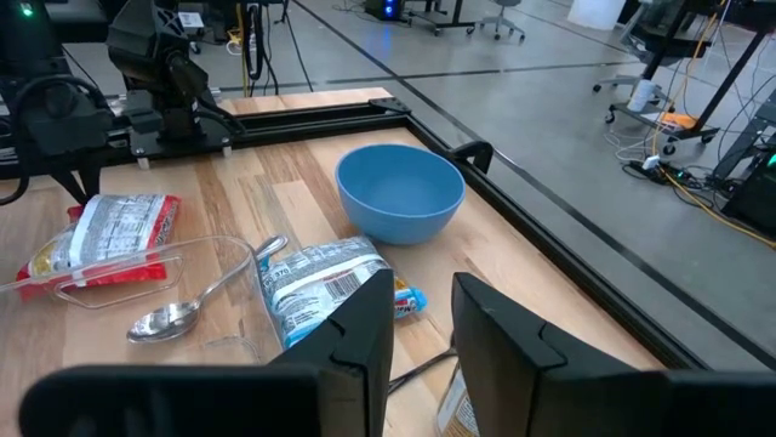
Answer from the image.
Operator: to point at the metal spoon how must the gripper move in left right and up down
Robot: 7.9 inches left / 5.6 inches down
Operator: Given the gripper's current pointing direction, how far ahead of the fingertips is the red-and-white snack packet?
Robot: 10.5 inches
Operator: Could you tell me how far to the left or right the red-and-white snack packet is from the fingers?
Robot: 11.0 inches left
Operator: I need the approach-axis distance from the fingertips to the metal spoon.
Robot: 7.3 inches
